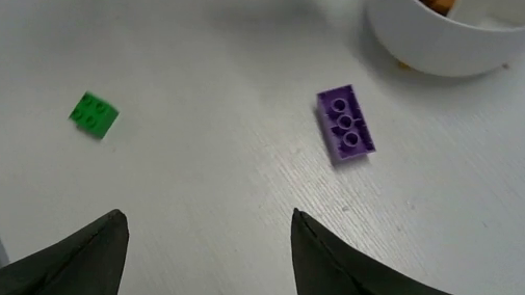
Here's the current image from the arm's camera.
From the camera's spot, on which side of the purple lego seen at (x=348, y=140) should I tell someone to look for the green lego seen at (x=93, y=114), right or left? left
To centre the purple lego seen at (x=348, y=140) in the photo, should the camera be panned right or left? right
